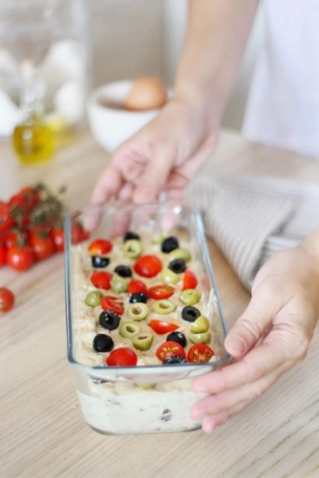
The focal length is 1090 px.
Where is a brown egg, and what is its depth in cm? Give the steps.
Position in the image: (145, 95)
Opposite edges: (123, 104), (164, 87)
Size in pixels = √((164 − 123)² + (104 − 87)²) = 44 px
True size ≈ 5.3 cm
Depth = focal length × true size ÷ size in pixels = 1090 × 5.3 ÷ 44 = 131.3 cm
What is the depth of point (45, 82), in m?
1.340
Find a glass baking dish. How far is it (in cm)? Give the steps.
Position in the image: (139, 381)
Opposite edges: (137, 206), (139, 432)
Size in pixels = √((139 − 137)² + (432 − 206)²) = 226 px
True size ≈ 18.6 cm
Depth = focal length × true size ÷ size in pixels = 1090 × 18.6 ÷ 226 = 89.7 cm
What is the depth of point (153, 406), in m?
0.885
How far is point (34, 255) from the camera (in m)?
1.110
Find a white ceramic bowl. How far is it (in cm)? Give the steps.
Position in the image: (114, 115)
Opposite edges: (110, 82), (118, 145)
Size in pixels = √((118 − 110)² + (145 − 82)²) = 64 px
True size ≈ 7.5 cm
Depth = focal length × true size ÷ size in pixels = 1090 × 7.5 ÷ 64 = 127.7 cm
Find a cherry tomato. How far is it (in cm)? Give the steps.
Position in the image: (40, 244)
Opposite edges: (30, 229), (47, 257)
Size in pixels = √((47 − 30)² + (257 − 229)²) = 33 px
True size ≈ 3.4 cm
Depth = focal length × true size ÷ size in pixels = 1090 × 3.4 ÷ 33 = 112.3 cm
